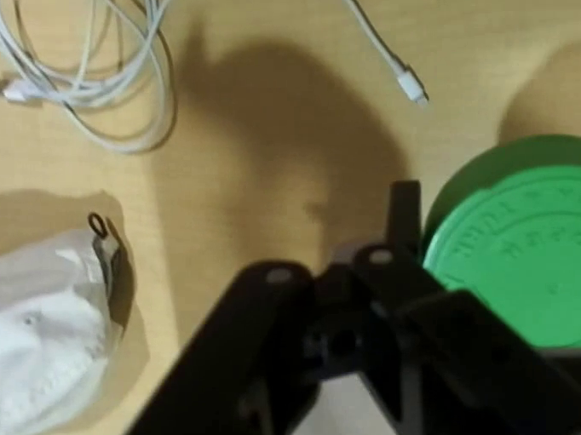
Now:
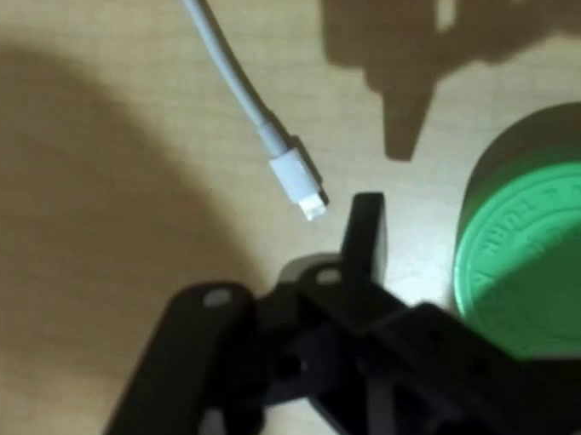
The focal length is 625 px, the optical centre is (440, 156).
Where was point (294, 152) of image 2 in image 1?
[408, 72]
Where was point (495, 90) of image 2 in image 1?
[504, 24]
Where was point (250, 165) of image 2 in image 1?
[387, 86]
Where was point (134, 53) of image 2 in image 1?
[326, 36]
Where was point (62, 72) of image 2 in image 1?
[292, 53]
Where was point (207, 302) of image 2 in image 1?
on the gripper
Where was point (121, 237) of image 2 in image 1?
[325, 137]
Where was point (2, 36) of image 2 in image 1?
[263, 39]
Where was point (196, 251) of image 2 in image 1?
[364, 138]
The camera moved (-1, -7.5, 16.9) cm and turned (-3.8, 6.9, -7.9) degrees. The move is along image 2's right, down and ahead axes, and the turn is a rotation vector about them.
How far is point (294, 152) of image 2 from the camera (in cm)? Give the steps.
In image 1: (408, 72)
Lens distortion: small
Corrected for the turn = (408, 72) rotated by (3.8, -6.9, 7.9) degrees = (346, 19)
Disparity in y = 19 - 152 = -133 px
Pixels from centre = 19 - 156 = -137 px
Depth = (focal length × move down - pixels from centre × move ahead) / disparity = (625 × (-7.5) - (-137) × 16.9) / (-133) = (-4687.5 - (-2315.3)) / (-133) = -2372.2 / (-133) = 17.8 cm
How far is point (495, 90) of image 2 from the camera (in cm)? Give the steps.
In image 1: (504, 24)
Lens distortion: small
Corrected for the turn = (504, 24) rotated by (3.8, -6.9, 7.9) degrees = (450, -14)
Disparity in y = -14 - 90 = -104 px
Pixels from centre = -14 - 156 = -170 px
Depth = (focal length × move down - pixels from centre × move ahead) / disparity = (625 × (-7.5) - (-170) × 16.9) / (-104) = (-4687.5 - (-2873)) / (-104) = -1814.5 / (-104) = 17.4 cm
